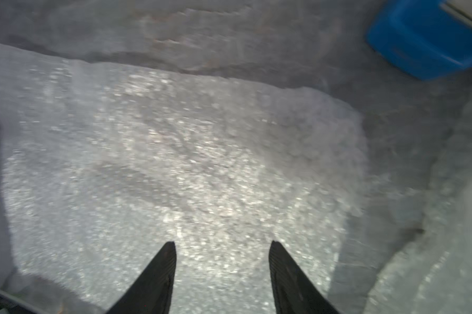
You point straight at the blue tape dispenser at (417, 41) after moving 0.107 metres to the right and 0.096 metres up.
Moving straight along its axis, the tool tip reaches the level of the blue tape dispenser at (417, 41) after 0.050 metres.
